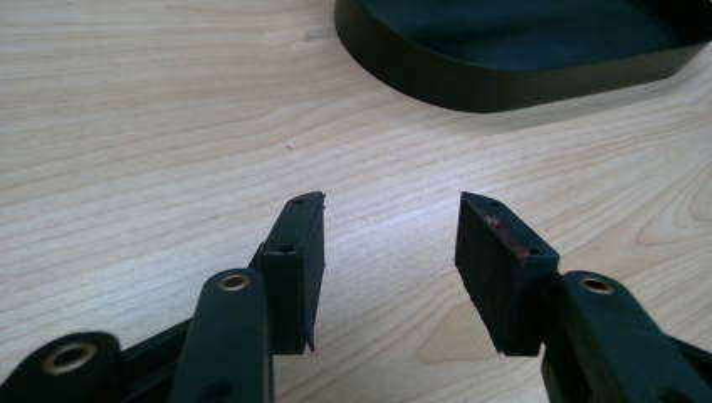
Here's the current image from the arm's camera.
Along the viewing direction, how far away is the surface at 227,26? (Unit: cm)
Answer: 21.0 centimeters
Distance from camera: which is greater, the surface at 413,207 or the surface at 296,215?
Answer: the surface at 413,207
Quick one: depth of the surface at 26,125? (Unit: cm)
Answer: 15.2 centimeters
Distance between the surface at 435,69 and the surface at 26,125 please
(Unit: cm)
Answer: 18.5 centimeters
Please report the distance between the lens and the surface at 79,261. (Unit: cm)
Answer: 12.7 centimeters
Is the surface at 435,69 set back farther from the camera than the surface at 627,42?
Answer: no
Compute the norm of the vector from the surface at 627,42 to the surface at 296,215. (Unit: cm)
Answer: 32.1 centimeters
